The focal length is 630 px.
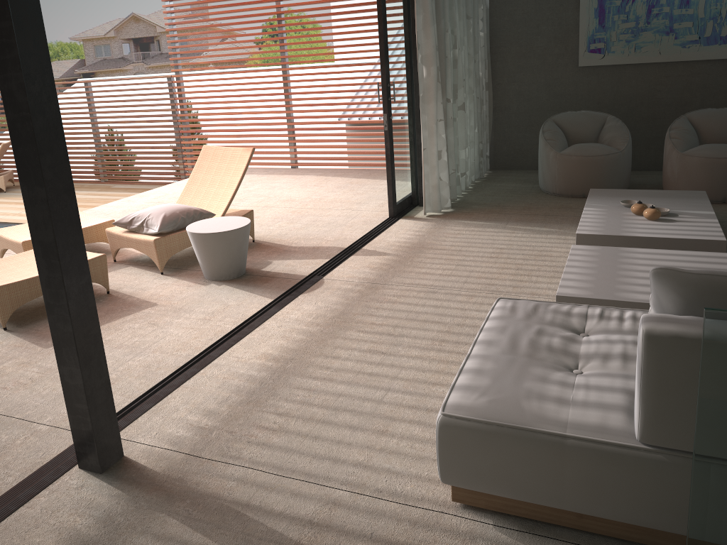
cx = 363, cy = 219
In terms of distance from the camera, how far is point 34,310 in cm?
429

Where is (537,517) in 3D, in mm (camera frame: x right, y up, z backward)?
(567, -969, -2040)

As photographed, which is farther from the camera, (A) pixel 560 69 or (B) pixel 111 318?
(A) pixel 560 69

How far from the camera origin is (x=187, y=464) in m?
2.48

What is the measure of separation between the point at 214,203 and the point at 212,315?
1.64m

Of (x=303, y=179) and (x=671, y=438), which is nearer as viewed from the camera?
(x=671, y=438)

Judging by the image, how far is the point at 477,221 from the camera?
5.67m

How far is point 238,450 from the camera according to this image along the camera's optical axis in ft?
8.36

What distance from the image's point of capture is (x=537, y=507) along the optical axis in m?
2.03

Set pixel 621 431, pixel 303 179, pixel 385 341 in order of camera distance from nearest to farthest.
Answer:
1. pixel 621 431
2. pixel 385 341
3. pixel 303 179

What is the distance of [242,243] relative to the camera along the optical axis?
461cm

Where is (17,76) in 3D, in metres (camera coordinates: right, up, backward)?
(-1.15, 0.48, -2.08)

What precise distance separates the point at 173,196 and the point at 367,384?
5502 millimetres

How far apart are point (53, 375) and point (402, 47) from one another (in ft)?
13.9

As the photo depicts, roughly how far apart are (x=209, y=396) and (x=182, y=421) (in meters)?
0.22

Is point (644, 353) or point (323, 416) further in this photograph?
point (323, 416)

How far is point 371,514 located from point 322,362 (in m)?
1.15

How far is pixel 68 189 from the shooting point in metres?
2.26

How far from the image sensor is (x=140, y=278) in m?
4.80

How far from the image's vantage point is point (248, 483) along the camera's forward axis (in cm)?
234

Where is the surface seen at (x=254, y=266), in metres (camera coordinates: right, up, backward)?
(-0.85, -0.36, -4.91)

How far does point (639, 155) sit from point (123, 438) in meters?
6.52

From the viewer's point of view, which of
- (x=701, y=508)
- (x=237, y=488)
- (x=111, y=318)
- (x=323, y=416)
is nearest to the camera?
(x=701, y=508)
